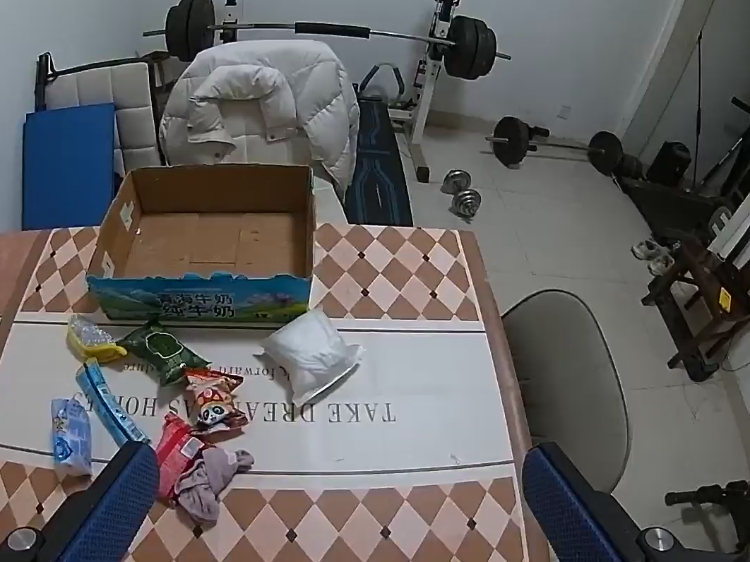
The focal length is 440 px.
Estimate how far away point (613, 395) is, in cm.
50.2
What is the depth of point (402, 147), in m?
2.181
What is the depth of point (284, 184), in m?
0.733
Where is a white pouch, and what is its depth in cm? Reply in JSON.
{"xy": [313, 356], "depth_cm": 57.8}
